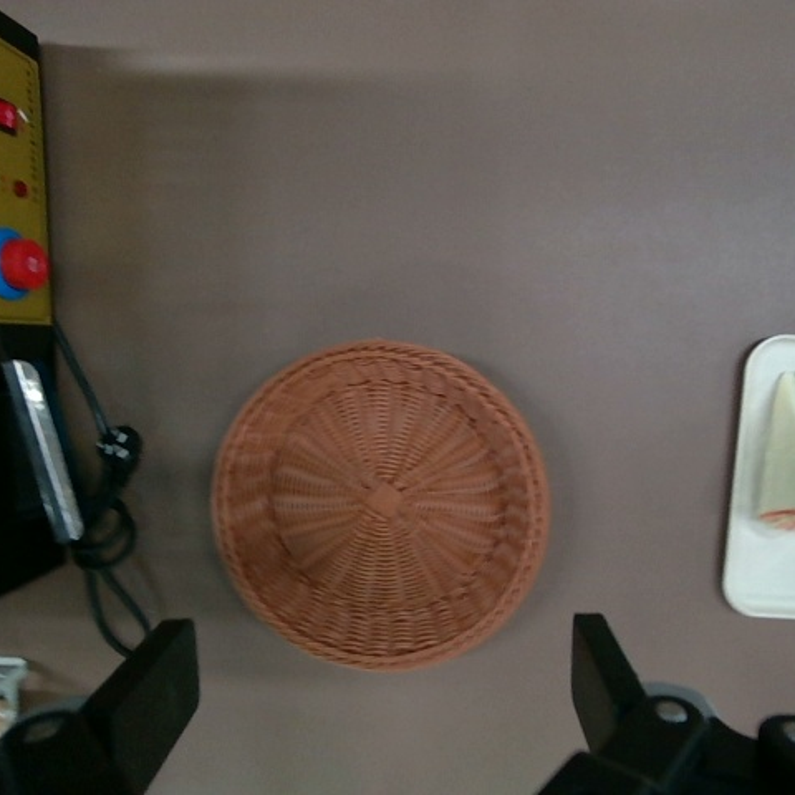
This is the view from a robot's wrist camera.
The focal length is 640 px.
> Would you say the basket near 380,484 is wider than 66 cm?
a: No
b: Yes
a
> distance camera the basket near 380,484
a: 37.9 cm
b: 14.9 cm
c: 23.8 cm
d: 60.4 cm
d
